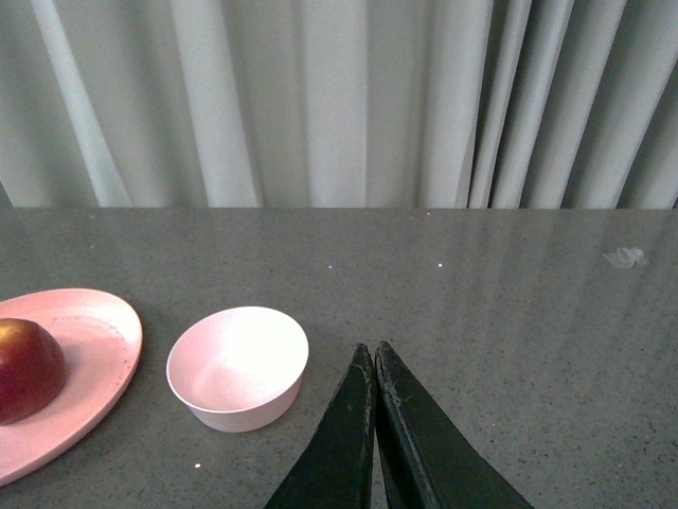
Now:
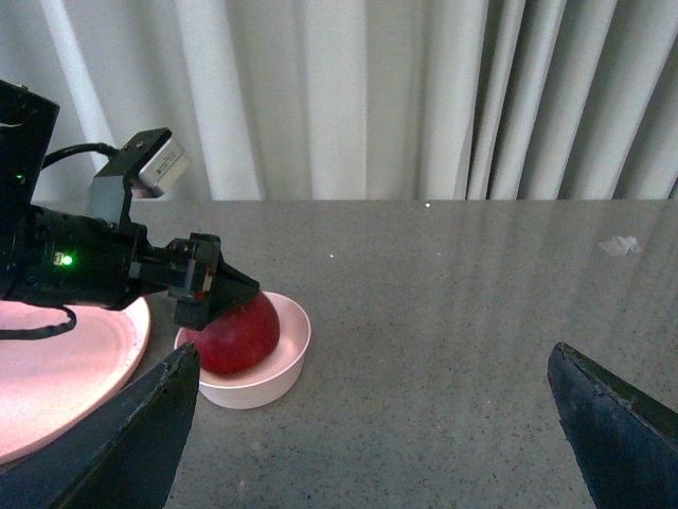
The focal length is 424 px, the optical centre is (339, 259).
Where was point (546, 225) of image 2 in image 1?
[549, 235]
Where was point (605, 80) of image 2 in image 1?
[610, 87]
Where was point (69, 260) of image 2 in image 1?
moved
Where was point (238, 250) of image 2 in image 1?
[235, 260]
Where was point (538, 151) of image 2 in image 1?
[541, 159]
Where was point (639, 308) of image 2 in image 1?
[646, 323]
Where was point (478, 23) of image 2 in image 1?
[482, 29]
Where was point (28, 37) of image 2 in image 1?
[19, 40]
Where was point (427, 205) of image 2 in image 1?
[428, 213]
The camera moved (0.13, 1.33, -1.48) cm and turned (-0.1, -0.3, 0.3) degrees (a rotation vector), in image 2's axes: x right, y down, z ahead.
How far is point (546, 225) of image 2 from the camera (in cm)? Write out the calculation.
Match in image 1: (549, 235)
Lens distortion: small
Corrected for the turn = (549, 235) rotated by (0.1, 0.3, -0.3) degrees = (552, 233)
Parallax in y = 233 - 225 = 8 px, too small to triangulate
Estimated depth ~ 64.3 cm
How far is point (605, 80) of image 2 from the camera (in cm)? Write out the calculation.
Match in image 1: (610, 87)
Lens distortion: small
Corrected for the turn = (610, 87) rotated by (0.1, 0.3, -0.3) degrees = (612, 84)
Parallax in x = 612 - 605 = 7 px, too small to triangulate
Estimated depth ~ 60.2 cm
